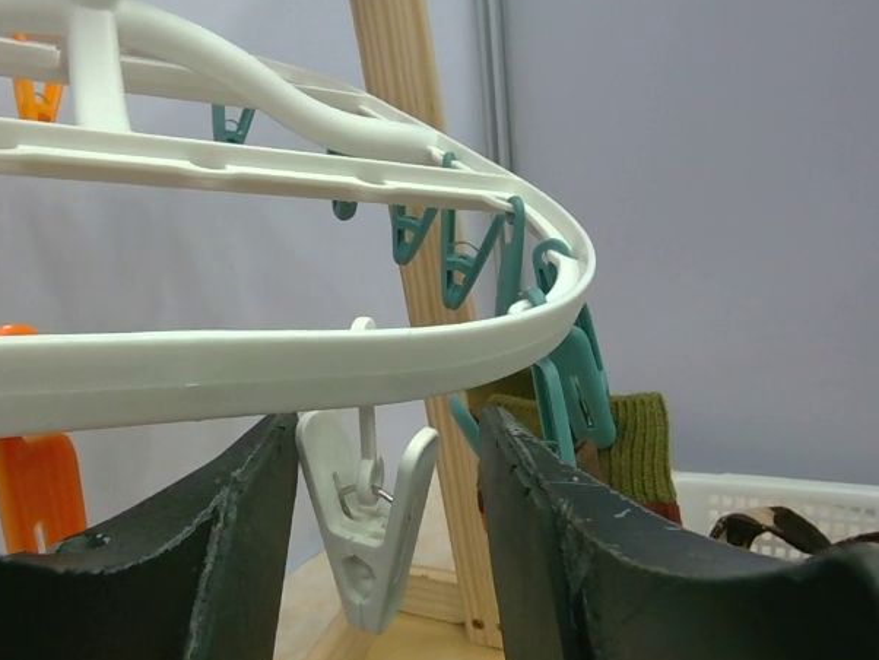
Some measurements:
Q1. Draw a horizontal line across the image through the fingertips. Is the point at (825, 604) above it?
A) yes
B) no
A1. B

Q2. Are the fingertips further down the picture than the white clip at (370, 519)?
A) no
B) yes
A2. A

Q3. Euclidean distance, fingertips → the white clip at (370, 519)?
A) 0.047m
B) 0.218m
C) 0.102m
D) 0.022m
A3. D

